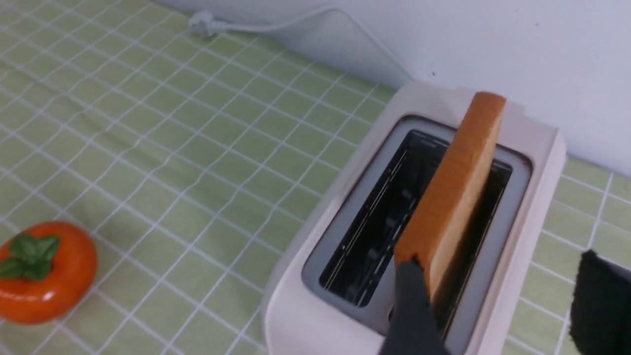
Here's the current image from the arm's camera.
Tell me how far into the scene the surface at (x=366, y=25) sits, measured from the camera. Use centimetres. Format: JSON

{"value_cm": 55.8}

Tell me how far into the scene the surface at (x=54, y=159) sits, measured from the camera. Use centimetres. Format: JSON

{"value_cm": 53.4}

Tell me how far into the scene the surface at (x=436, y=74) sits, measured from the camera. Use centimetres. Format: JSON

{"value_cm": 55.0}

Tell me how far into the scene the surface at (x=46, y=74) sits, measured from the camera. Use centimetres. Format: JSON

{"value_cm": 63.1}

